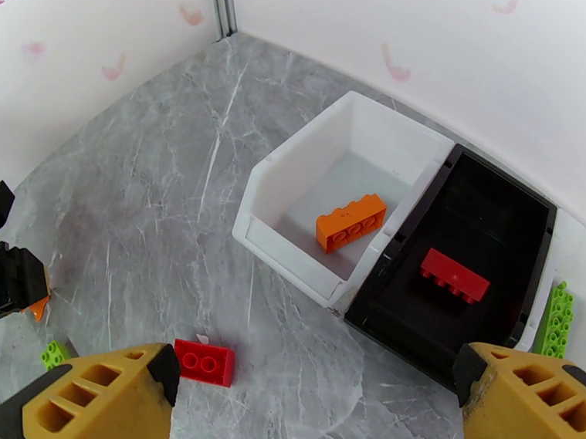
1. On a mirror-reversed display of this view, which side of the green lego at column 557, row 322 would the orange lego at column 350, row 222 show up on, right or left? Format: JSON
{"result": "right"}
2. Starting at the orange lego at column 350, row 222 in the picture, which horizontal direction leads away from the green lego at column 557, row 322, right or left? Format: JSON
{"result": "left"}
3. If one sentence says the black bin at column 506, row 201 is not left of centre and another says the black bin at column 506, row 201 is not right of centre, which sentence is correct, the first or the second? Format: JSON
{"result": "the first"}
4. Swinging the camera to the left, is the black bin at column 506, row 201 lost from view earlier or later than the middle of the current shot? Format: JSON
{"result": "earlier"}
